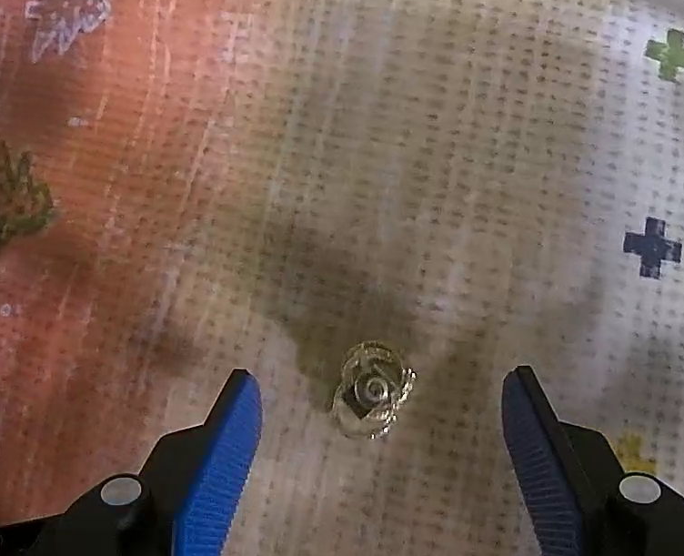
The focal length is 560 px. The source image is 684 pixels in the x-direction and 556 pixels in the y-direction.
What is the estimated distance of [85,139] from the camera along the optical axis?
158mm

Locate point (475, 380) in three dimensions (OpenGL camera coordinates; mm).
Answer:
(32, -25, -130)

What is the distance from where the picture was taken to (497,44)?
0.462ft

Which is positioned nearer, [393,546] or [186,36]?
[393,546]

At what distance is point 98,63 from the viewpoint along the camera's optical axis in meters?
0.160

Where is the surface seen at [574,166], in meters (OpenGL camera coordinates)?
(0.061, 0.029, -0.136)

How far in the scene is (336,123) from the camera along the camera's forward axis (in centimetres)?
14.8

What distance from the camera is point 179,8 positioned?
15.2 centimetres

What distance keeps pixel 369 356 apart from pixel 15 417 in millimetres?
105

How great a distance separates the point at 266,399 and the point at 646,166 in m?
0.116

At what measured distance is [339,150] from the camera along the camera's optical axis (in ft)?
0.482

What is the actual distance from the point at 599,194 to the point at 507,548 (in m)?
0.093

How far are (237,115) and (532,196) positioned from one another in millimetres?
85

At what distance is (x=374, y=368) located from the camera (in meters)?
0.134

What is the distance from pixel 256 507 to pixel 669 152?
0.143 meters

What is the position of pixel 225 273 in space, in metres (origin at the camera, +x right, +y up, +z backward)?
(-0.030, 0.001, -0.144)

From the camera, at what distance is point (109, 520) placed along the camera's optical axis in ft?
0.240

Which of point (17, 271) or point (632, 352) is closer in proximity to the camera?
point (632, 352)

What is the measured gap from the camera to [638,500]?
0.071 m

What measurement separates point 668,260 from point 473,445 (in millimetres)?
69
